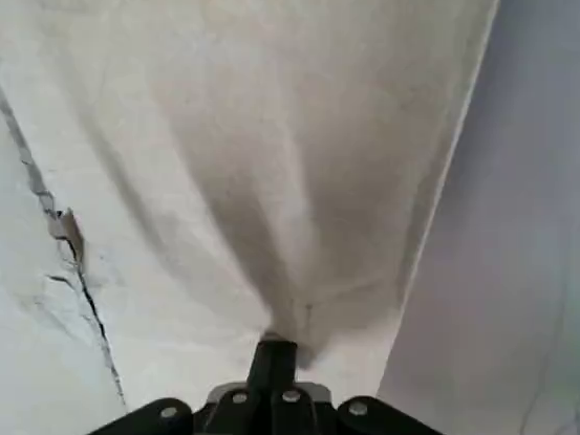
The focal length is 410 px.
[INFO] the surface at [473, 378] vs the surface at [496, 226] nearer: The surface at [496, 226]
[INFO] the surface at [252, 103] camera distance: 201 millimetres
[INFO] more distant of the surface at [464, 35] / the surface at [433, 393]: The surface at [433, 393]
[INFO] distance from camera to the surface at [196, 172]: 215 millimetres
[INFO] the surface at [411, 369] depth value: 487 millimetres
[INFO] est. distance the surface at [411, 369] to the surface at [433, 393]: 67 millimetres
